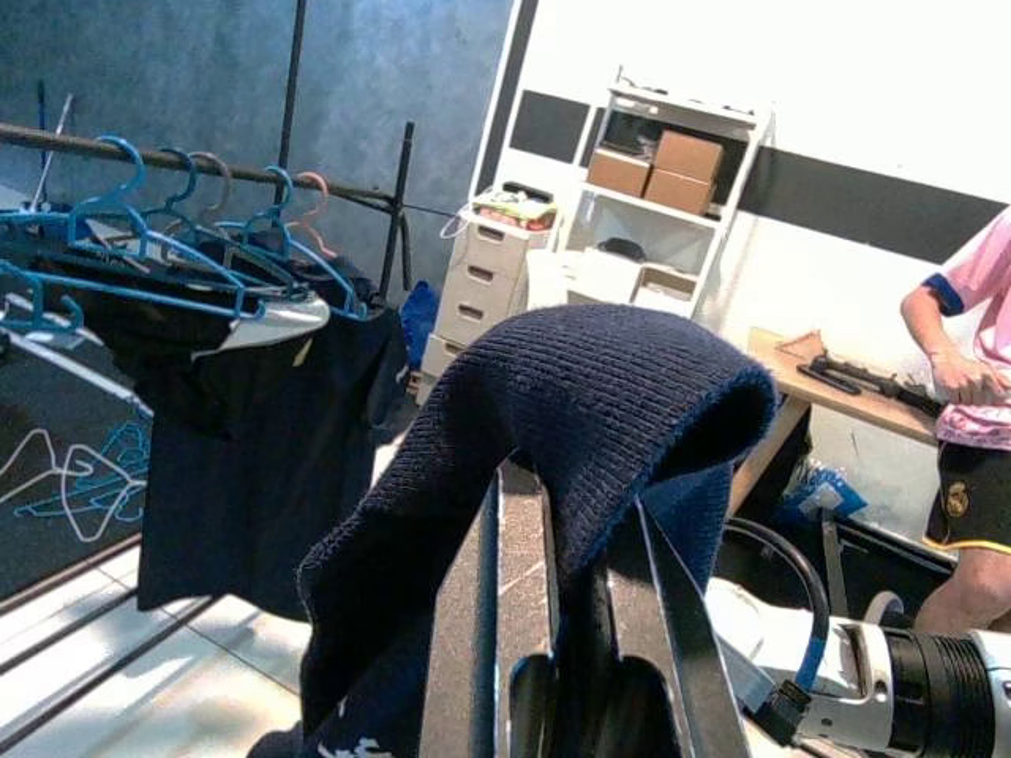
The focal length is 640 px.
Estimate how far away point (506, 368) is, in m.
0.104
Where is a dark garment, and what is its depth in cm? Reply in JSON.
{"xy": [970, 517], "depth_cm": 99.3}
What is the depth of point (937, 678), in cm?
31.1
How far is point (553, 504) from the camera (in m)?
0.081
